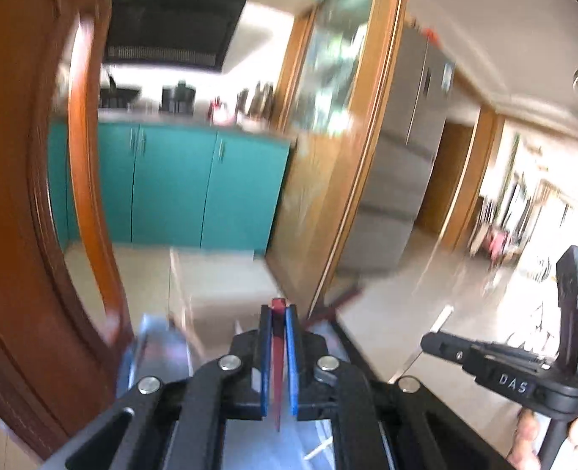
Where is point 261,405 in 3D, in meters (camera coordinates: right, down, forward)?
(-0.007, 0.049, 0.063)

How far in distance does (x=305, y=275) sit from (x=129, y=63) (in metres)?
1.72

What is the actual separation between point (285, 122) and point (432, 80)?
109.8cm

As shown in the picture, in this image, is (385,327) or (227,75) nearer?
(385,327)

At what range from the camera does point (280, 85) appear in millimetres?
1662

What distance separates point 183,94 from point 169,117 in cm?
28.5

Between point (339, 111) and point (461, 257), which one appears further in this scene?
point (461, 257)

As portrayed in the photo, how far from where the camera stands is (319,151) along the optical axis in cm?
121.8

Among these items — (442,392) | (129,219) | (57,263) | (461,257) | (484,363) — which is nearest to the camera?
(484,363)

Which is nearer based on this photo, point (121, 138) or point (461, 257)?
point (121, 138)

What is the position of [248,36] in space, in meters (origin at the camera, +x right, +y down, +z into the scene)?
(-0.268, -1.434, 1.451)

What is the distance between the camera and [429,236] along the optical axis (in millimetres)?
3874

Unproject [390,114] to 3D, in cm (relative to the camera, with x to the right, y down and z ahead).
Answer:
(61.8, -73.5, 137.3)

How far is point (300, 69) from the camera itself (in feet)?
4.87

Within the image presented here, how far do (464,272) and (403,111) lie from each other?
2.37 meters

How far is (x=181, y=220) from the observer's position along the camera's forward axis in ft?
4.49

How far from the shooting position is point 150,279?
118.2 centimetres

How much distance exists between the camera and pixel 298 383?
0.237 ft

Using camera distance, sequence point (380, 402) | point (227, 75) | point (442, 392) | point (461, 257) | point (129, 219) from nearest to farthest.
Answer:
point (380, 402), point (442, 392), point (129, 219), point (227, 75), point (461, 257)

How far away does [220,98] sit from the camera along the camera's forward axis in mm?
1574

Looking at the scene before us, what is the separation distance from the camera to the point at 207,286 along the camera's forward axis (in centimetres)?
128.5

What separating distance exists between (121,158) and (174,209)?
1.369 ft

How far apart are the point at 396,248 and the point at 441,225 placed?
2.62 m
